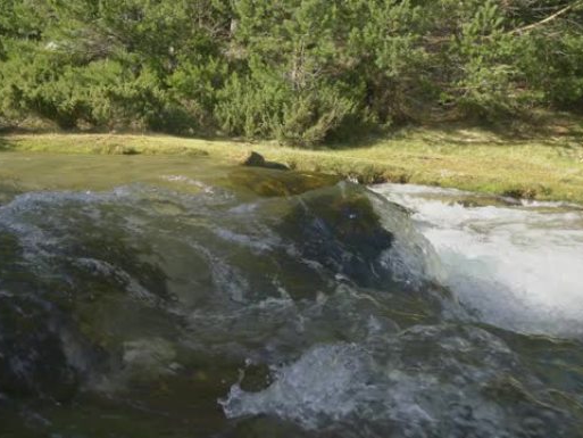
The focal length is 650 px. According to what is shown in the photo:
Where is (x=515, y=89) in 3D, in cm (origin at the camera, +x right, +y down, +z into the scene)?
(635, -368, 1864)

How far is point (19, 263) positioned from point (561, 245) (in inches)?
280

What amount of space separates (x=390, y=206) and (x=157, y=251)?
12.8 ft

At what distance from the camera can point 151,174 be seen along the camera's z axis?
32.2 ft

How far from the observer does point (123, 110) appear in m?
16.5

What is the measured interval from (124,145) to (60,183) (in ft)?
16.2

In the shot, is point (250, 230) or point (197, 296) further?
point (250, 230)

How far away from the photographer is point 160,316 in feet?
16.3

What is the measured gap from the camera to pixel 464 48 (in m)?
17.6

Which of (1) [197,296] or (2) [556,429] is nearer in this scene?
(2) [556,429]

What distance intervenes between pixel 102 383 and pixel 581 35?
59.1 ft

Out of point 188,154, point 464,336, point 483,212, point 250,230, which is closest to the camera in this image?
point 464,336

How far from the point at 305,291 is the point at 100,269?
1.83m

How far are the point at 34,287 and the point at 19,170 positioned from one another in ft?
18.7

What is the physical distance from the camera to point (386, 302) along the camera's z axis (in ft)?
18.7

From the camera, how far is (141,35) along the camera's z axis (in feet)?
62.6

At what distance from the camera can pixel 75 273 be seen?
5146 millimetres

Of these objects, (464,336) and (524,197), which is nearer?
(464,336)

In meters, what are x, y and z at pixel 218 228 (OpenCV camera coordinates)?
(-0.79, 0.10, 7.01)

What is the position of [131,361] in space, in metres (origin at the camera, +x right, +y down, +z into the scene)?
(-1.04, 0.92, 4.17)

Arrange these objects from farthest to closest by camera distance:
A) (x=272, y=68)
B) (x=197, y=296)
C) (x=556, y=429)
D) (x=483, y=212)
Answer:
(x=272, y=68) > (x=483, y=212) > (x=197, y=296) > (x=556, y=429)

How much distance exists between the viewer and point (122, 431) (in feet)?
11.0

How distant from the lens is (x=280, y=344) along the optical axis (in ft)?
15.2
